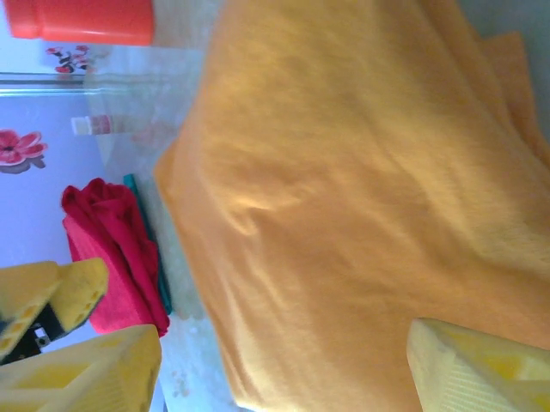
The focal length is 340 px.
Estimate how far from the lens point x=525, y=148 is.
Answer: 9.2 centimeters.
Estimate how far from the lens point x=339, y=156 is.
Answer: 12.1 centimeters.
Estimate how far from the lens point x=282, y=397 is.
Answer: 18.2 centimeters.
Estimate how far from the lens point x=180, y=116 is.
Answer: 29.8 centimeters.
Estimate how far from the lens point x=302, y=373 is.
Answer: 16.3 centimeters.
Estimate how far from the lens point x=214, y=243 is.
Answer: 21.7 centimeters.
